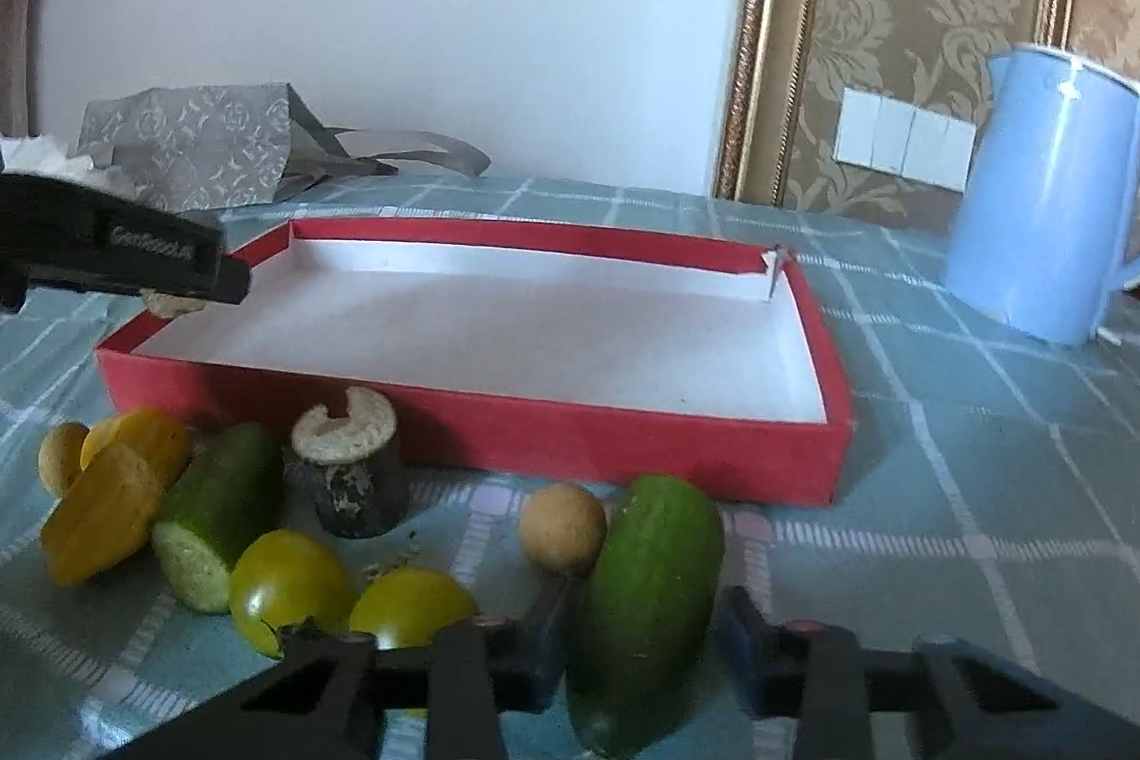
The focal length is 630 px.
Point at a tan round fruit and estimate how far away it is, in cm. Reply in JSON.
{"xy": [563, 533], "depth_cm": 17.0}
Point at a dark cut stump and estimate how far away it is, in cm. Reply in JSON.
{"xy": [351, 473], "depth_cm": 16.8}
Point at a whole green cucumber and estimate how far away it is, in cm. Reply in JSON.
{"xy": [646, 609], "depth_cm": 12.7}
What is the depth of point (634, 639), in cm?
12.2
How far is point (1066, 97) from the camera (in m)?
0.339
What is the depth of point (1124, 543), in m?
0.222
